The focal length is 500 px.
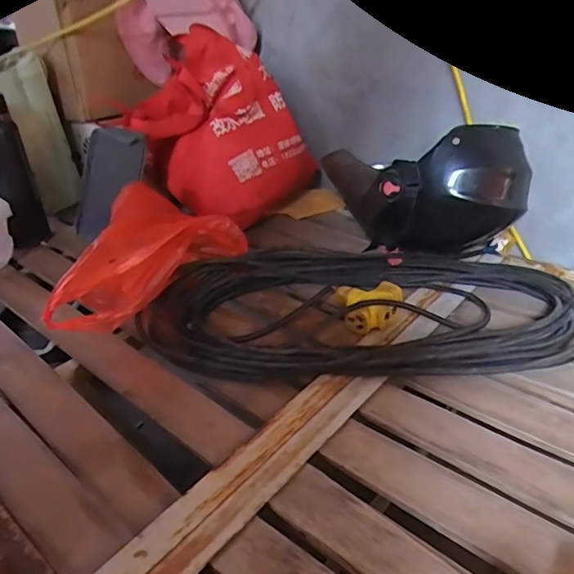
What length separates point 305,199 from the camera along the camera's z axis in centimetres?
102.4

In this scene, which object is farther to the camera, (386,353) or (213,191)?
(213,191)

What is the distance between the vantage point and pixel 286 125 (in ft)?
3.010

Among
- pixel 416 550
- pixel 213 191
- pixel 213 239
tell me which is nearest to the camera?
pixel 416 550

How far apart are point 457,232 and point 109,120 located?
72.6 centimetres

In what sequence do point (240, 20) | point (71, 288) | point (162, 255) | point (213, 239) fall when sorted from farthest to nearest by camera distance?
point (240, 20)
point (213, 239)
point (162, 255)
point (71, 288)

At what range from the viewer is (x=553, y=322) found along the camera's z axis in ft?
2.033

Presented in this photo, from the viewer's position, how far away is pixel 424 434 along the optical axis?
50.9 centimetres

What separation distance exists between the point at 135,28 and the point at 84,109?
0.615ft

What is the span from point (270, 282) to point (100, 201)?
351 millimetres

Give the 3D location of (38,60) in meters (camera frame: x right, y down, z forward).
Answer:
(-0.493, -0.447, 0.981)

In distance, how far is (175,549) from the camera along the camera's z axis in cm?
42.0

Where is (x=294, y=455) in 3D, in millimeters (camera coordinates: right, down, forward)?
(8, 169, 499)

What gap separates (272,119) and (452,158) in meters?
0.356

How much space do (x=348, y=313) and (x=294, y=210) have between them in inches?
15.27

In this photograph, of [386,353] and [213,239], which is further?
[213,239]

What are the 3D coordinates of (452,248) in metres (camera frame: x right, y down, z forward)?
(0.267, -0.061, 0.800)

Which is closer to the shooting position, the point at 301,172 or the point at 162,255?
the point at 162,255

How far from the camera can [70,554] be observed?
16.51 inches

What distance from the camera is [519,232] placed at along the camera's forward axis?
2.882ft

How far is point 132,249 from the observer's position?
2.044 ft

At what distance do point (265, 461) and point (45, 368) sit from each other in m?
0.315

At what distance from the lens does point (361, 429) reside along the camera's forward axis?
0.523 meters
